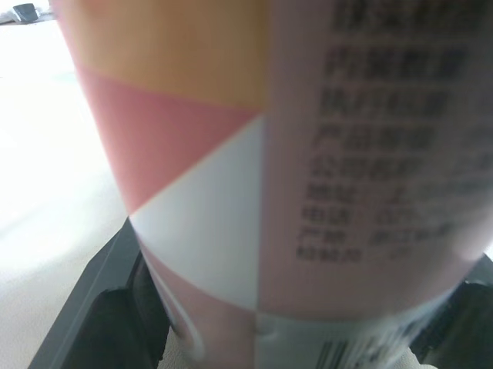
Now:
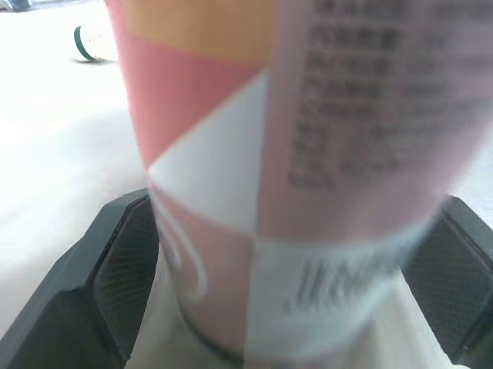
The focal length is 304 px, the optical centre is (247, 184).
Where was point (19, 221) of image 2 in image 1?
[3, 261]
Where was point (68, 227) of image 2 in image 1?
[57, 268]
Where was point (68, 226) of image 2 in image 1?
[58, 267]
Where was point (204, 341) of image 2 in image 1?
out of view
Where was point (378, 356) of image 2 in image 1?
out of view
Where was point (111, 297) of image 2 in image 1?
on the gripper
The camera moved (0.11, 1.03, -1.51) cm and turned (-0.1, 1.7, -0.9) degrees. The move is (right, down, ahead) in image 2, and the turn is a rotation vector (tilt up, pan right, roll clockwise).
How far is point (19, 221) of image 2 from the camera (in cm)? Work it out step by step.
Same point in image 1: (3, 261)
Lens distortion: small
Without the rotation = (3, 261) rotated by (0.1, -1.7, 0.9) degrees = (-13, 258)
Shift in y = 258 - 221 = 37 px
Pixels from centre = 258 - 184 = 74 px
Depth = (focal length × move down - pixels from centre × move ahead) / shift = (304 × 1.03 - 74 × (-1.51)) / 37 = (313.12 - (-111.74)) / 37 = 424.86 / 37 = 11.5 cm
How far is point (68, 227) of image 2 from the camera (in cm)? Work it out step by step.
Same point in image 1: (57, 268)
Lens distortion: small
Without the rotation = (57, 268) rotated by (0.1, -1.7, 0.9) degrees = (43, 266)
Shift in y = 266 - 227 = 39 px
Pixels from centre = 266 - 184 = 82 px
Depth = (focal length × move down - pixels from centre × move ahead) / shift = (304 × 1.03 - 82 × (-1.51)) / 39 = (313.12 - (-123.82)) / 39 = 436.94 / 39 = 11.2 cm
